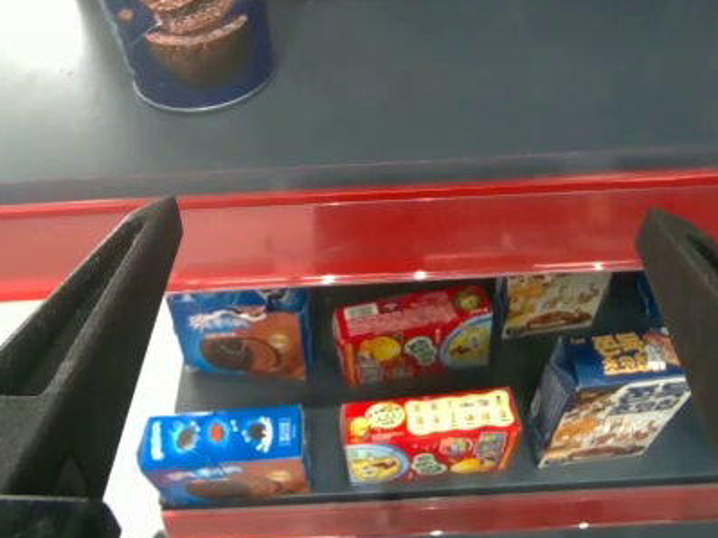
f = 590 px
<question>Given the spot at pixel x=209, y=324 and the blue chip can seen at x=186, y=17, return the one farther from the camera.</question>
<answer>The spot at pixel x=209, y=324.</answer>
